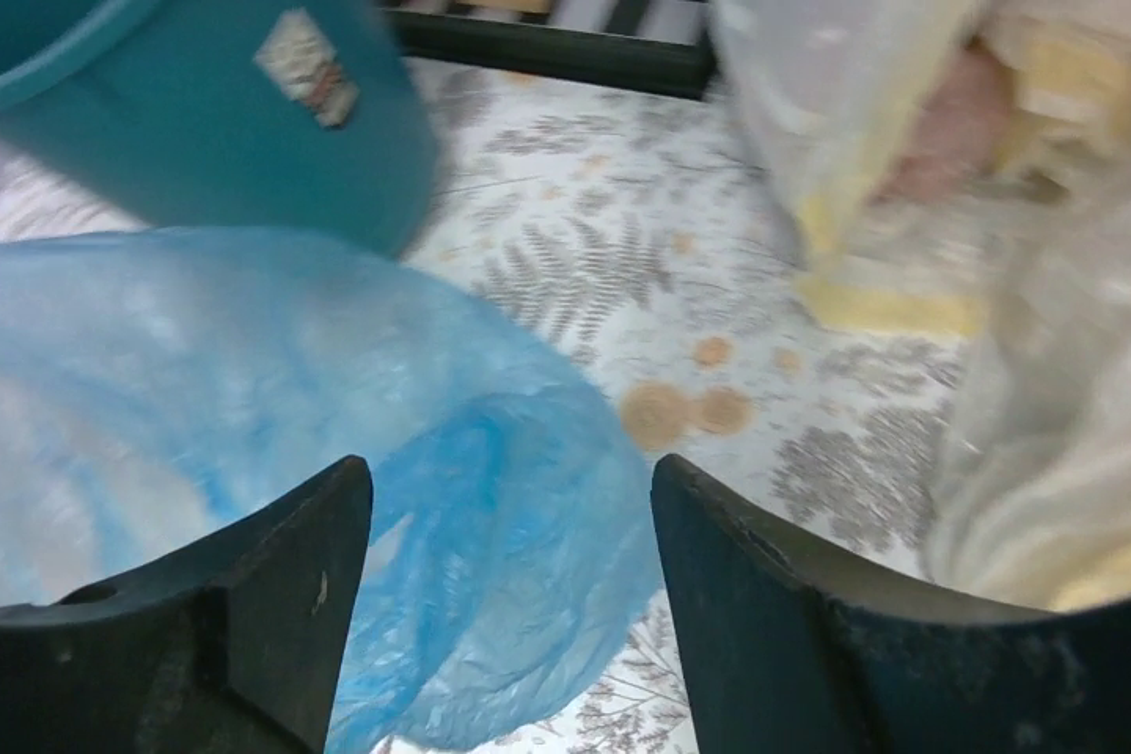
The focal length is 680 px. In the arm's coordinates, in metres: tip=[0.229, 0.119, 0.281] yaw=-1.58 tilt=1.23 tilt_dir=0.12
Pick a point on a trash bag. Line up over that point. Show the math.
Trash bag: at (1050, 538)
Where the gripper would land: (670, 565)
Error right in the picture ≈ 0.161 m
Error up in the picture ≈ -0.001 m
Picture right, in the arm's axes = (cos(yaw), sin(yaw)) = (cos(-1.58), sin(-1.58)) = (-0.009, -1.000)
Picture up, in the arm's axes = (-sin(yaw), cos(yaw)) = (1.000, -0.009)
Move = error right × picture right + error up × picture up = 0.161 × (-0.009, -1.000) + (-0.001) × (1.000, -0.009) = (-0.002, -0.161) m
Target = tip + move = (0.229, 0.119) + (-0.002, -0.161) = (0.227, -0.042) m
Length of the move = √((-0.002)² + (-0.161)²) = 0.161 m
Lined up before the move (within 0.02 m)? 0.161 ≥ 0.02, so no
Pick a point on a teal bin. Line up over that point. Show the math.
Teal bin: at (226, 110)
Where the gripper would land: (670, 565)
Error right in the picture ≈ -0.172 m
Error up in the picture ≈ 0.204 m
Picture right, in the arm's axes = (cos(yaw), sin(yaw)) = (cos(-1.58), sin(-1.58)) = (-0.009, -1.000)
Picture up, in the arm's axes = (-sin(yaw), cos(yaw)) = (1.000, -0.009)
Move = error right × picture right + error up × picture up = -0.172 × (-0.009, -1.000) + 0.204 × (1.000, -0.009) = (0.206, 0.170) m
Target = tip + move = (0.229, 0.119) + (0.206, 0.170) = (0.435, 0.289) m
Length of the move = √(0.206² + 0.170²) = 0.267 m
Lined up before the move (within 0.02 m)? 0.267 ≥ 0.02, so no
